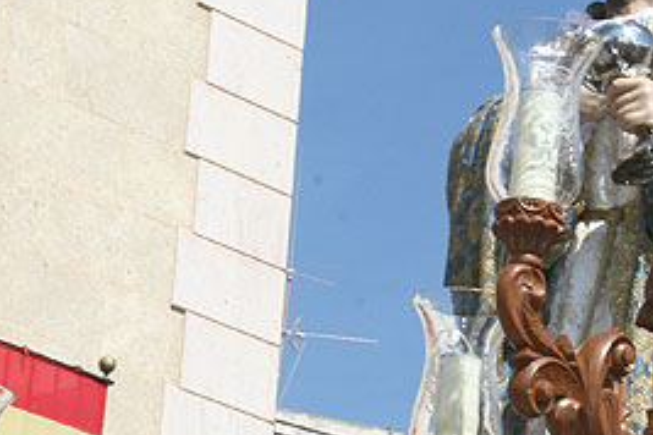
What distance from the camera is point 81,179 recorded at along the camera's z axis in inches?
462

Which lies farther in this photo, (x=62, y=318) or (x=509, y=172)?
(x=62, y=318)

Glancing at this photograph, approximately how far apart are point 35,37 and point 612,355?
6.66m

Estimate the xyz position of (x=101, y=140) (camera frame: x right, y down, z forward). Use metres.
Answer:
(-0.87, -0.30, 11.86)

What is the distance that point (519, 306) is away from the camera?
5.32 meters

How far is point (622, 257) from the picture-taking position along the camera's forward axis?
6455 millimetres

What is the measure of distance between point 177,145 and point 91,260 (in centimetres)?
71

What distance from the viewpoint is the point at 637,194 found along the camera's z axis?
21.2 ft

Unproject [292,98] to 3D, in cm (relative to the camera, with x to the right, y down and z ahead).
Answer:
(-14, -49, 1274)

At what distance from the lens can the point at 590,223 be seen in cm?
651

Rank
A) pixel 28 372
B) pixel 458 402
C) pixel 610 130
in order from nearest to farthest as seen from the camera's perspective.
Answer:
pixel 458 402 < pixel 610 130 < pixel 28 372

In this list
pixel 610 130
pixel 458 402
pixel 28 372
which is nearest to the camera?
pixel 458 402

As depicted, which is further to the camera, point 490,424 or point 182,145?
point 182,145

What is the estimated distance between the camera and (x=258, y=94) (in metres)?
12.6

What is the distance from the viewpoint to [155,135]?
39.6 feet

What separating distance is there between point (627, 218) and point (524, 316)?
3.95 feet

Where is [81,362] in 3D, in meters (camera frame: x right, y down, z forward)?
(-0.92, 0.55, 11.50)

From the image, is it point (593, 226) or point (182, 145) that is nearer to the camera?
point (593, 226)

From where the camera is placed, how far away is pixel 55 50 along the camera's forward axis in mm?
11759

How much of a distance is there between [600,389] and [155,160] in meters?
6.90

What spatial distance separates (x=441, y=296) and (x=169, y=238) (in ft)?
21.8

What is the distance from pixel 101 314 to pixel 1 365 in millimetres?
799

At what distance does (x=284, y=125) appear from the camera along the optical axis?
41.7 ft
